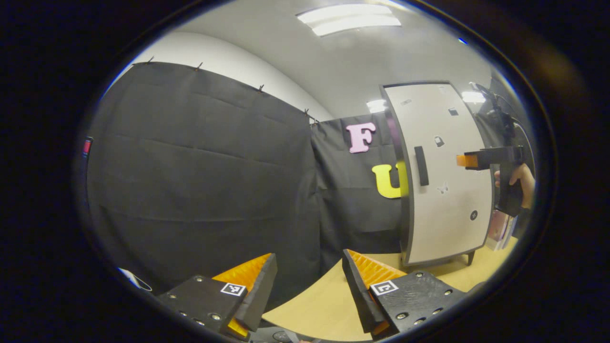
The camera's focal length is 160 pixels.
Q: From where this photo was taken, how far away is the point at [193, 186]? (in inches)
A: About 22.7 inches from the camera.
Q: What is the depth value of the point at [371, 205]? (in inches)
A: Roughly 44.1 inches from the viewpoint.
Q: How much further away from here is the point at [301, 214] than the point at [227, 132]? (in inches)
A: I'd say 14.6 inches.
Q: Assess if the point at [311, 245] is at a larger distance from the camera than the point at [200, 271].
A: yep
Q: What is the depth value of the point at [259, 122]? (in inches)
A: Maybe 39.8 inches.
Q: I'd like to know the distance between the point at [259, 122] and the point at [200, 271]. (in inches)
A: They're about 44.1 inches apart.
